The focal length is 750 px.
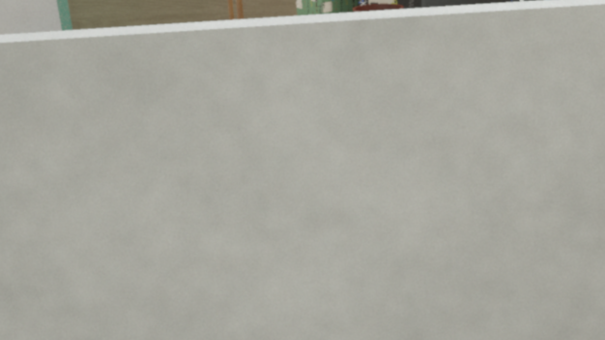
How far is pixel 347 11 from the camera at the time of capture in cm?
112.9

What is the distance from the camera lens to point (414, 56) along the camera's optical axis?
35.1 cm

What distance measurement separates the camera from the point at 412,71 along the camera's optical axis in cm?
35.3

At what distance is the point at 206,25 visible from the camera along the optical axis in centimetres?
35.1

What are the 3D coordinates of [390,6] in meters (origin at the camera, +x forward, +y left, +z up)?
(1.025, -0.122, 0.226)

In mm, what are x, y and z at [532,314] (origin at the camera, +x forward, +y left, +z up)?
(406, -126, -79)

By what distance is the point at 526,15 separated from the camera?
1.134 ft

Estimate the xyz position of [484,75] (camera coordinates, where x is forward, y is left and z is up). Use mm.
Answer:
(355, -87, 45)

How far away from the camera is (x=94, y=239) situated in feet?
1.24

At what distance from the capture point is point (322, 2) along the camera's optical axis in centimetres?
110.0

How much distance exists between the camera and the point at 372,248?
38.7 cm

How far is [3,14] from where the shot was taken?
118.4 centimetres
